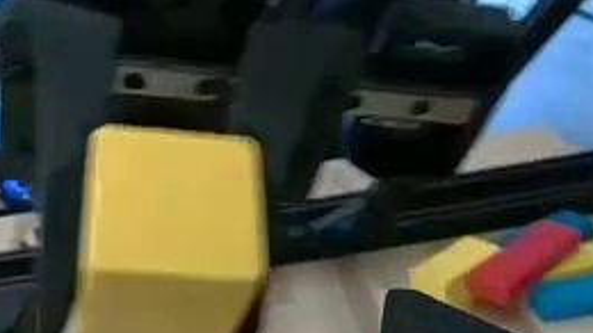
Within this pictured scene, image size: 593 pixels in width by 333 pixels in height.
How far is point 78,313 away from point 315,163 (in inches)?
2.91

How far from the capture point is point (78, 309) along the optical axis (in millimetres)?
128

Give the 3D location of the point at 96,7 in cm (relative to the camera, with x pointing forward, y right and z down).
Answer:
(18.9, -5.2, -4.2)

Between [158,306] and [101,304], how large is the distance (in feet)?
0.033

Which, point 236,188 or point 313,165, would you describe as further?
point 313,165

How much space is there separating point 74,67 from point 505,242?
1.630ft

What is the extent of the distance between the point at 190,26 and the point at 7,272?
1.714 ft

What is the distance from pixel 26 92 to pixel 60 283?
2.19 inches

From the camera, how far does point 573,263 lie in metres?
0.564

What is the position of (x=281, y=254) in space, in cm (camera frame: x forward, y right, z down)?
(62.1, -1.5, 7.3)

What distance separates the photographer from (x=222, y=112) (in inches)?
8.23

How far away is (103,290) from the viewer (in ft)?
0.400

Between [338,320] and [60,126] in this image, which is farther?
[338,320]

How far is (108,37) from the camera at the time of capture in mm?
170

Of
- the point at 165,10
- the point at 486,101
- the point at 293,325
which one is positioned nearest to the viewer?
the point at 165,10

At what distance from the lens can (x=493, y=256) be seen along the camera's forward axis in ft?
1.846

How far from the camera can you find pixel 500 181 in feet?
2.217

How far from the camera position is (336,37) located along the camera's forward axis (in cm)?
18.6

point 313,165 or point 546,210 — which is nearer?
point 313,165

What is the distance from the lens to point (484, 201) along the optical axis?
0.655 meters

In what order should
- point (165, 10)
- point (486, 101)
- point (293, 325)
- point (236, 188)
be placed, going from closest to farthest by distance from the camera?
1. point (236, 188)
2. point (165, 10)
3. point (486, 101)
4. point (293, 325)

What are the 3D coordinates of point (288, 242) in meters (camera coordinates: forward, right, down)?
(0.622, -0.009, 0.064)
